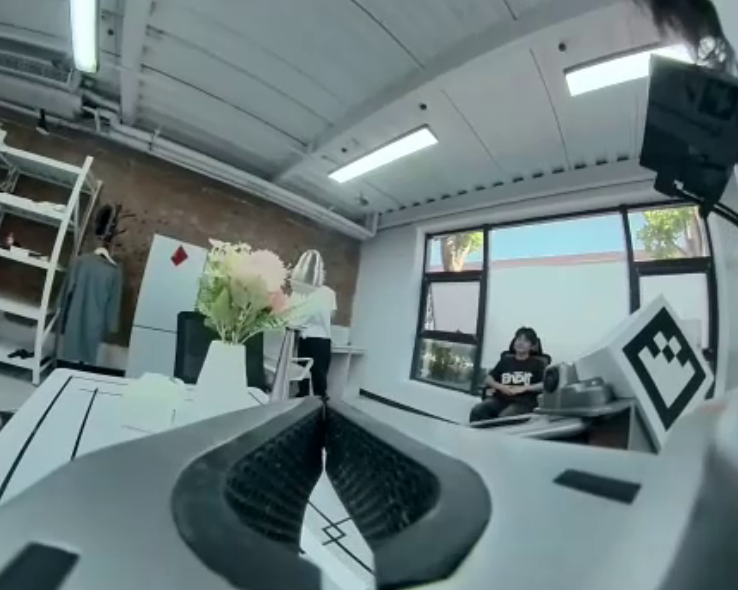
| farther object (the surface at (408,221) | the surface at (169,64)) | surface at (408,221) |
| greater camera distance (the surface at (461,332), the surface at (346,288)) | surface at (346,288) |
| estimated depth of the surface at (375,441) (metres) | 0.08 |
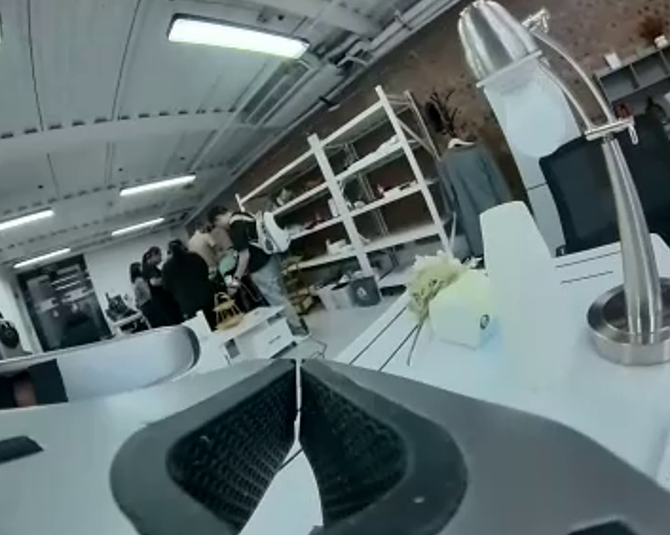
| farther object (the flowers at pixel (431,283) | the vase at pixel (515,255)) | flowers |
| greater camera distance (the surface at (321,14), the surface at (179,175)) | surface at (179,175) |
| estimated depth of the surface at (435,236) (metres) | 3.10 |
